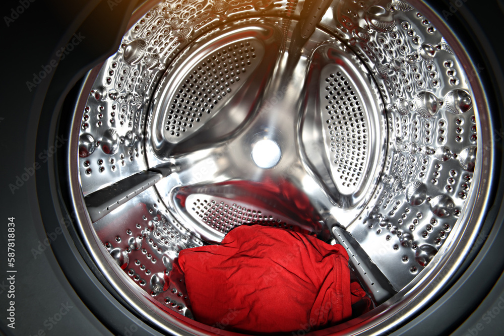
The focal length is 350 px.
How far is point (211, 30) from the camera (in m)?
0.50
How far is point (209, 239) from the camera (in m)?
0.56
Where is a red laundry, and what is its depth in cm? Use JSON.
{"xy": [269, 281], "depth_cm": 46.2}
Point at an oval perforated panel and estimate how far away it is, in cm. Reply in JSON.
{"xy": [344, 129], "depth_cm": 54.1}
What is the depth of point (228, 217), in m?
0.57
